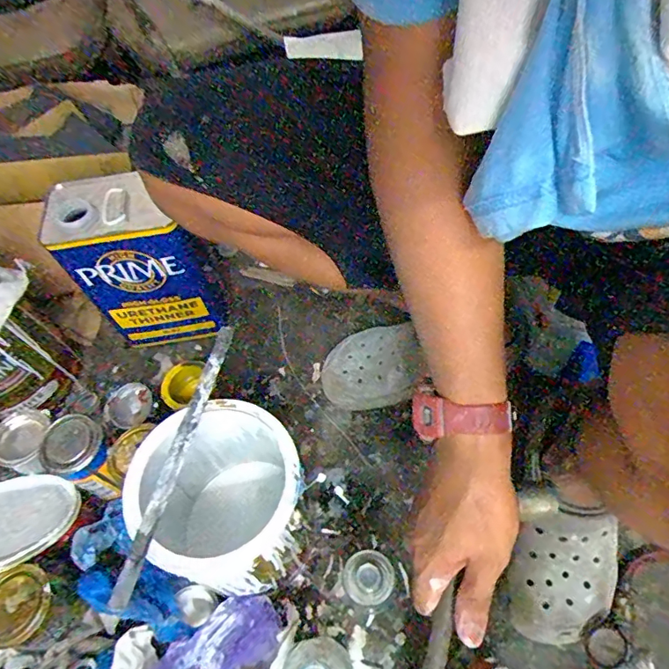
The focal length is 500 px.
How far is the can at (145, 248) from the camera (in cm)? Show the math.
Endpoints: (66, 182), (204, 338)
Real size ≈ 29.5 cm
Size in the image = √((204 - 66)² + (338 - 182)²) = 208 px
Distance from the camera = focal length × real size / size in the image = 500 × 29.5 / 208 = 70.9 cm
